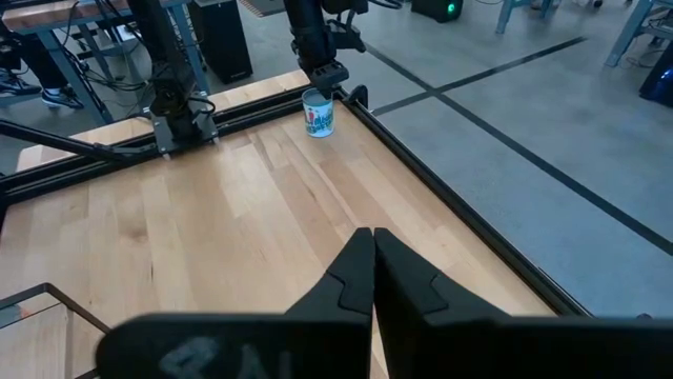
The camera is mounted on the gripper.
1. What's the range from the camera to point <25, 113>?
241.8 centimetres
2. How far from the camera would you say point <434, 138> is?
205.5 centimetres
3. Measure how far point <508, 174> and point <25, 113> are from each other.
325.5 centimetres
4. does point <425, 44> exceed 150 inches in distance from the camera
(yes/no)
no
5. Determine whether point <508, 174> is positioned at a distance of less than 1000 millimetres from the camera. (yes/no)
no
